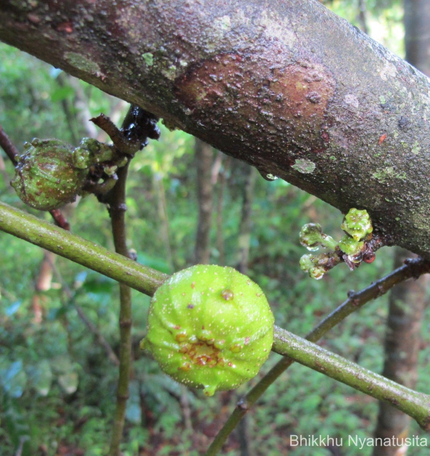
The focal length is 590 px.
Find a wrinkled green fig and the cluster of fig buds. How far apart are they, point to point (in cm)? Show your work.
Wrinkled green fig: pixel (210, 328), depth ≈ 14.6 cm
Cluster of fig buds: pixel (340, 249), depth ≈ 15.3 cm
Offset in the image plane ≈ 3.9 cm
Depth offset = 15.3 − 14.6 = 0.7 cm
Distance = √(offset in the image plane² + depth offset²) = √(3.9² + 0.7²) = 4.0 cm
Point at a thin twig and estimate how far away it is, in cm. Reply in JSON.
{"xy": [83, 315], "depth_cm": 30.8}
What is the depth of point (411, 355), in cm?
26.6
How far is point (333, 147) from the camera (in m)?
0.15
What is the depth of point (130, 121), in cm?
15.5
